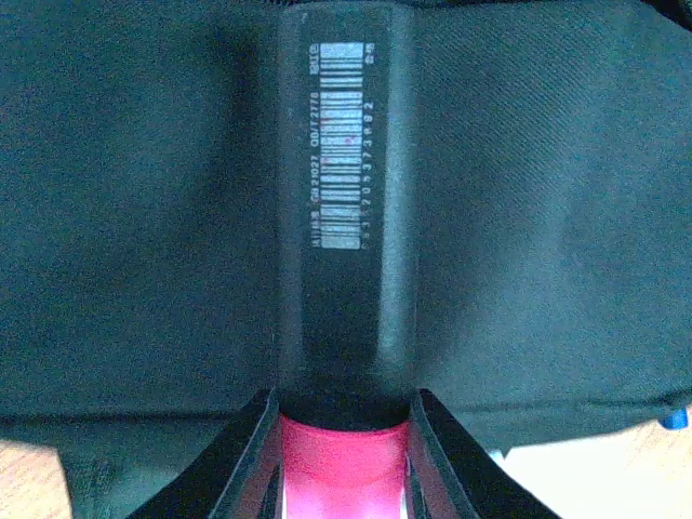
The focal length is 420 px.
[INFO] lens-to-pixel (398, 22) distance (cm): 7.9
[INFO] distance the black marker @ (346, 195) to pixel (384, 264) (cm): 1.6
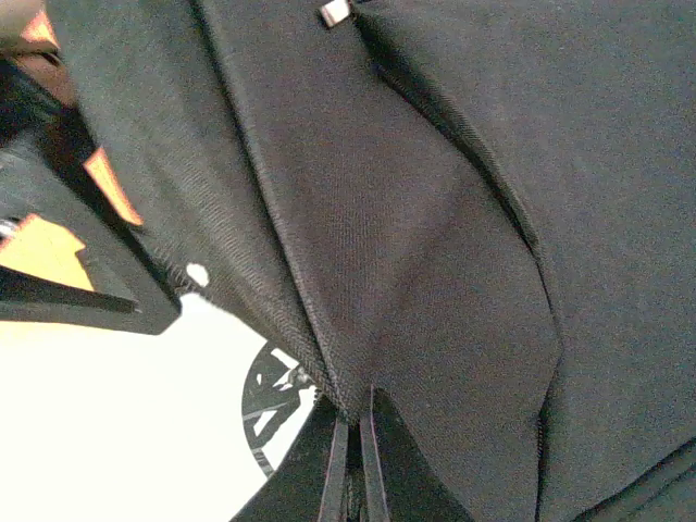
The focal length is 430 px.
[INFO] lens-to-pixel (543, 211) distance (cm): 22.5
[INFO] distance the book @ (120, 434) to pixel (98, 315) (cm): 13.5
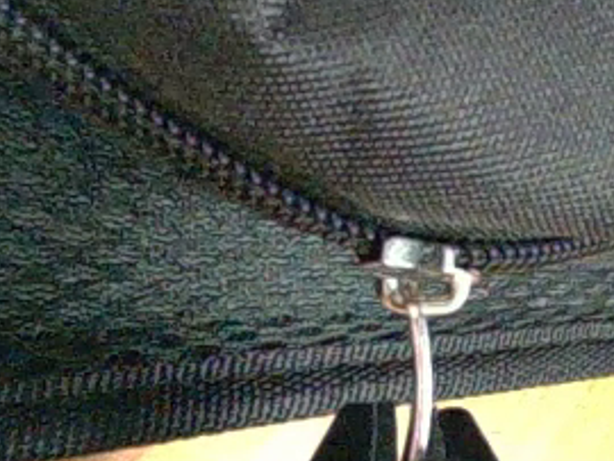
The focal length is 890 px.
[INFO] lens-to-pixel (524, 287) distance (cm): 15.2
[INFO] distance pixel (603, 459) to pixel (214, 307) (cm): 8.4
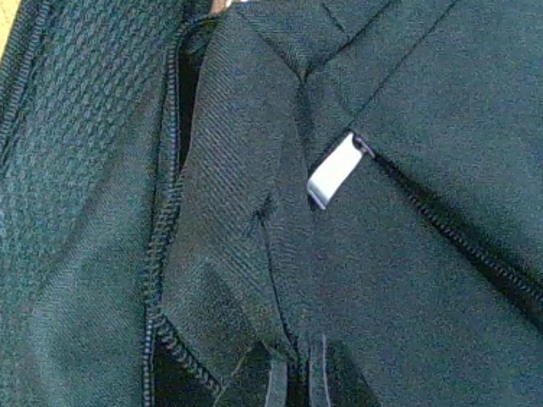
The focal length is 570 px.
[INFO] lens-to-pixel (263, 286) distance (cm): 9.9
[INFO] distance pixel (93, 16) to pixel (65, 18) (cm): 1.0
